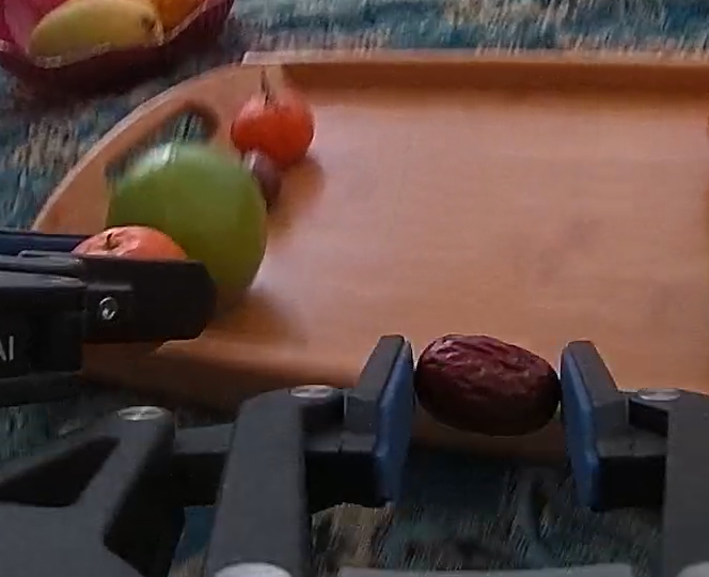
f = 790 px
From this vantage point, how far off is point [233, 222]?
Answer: 25.5 cm, roughly.
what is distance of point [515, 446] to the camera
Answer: The camera is 20.8 cm from point [515, 446].
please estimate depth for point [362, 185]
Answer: 34.3 cm, roughly.
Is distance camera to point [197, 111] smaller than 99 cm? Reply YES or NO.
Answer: YES
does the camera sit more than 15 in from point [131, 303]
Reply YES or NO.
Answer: NO
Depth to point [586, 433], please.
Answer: Depth: 10.2 cm.
